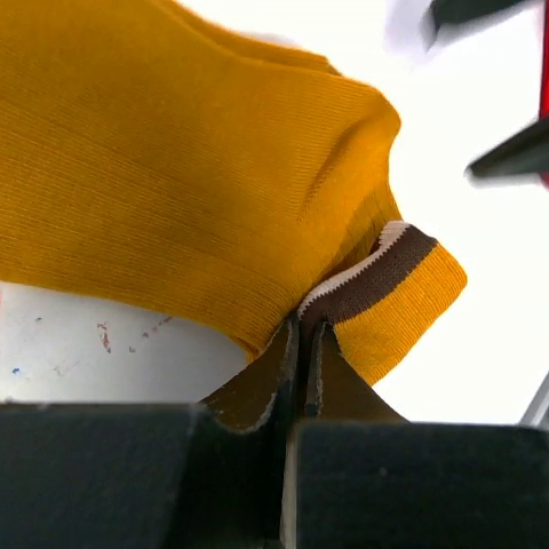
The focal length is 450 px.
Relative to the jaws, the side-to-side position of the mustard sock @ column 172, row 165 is 37 millimetres to the left.
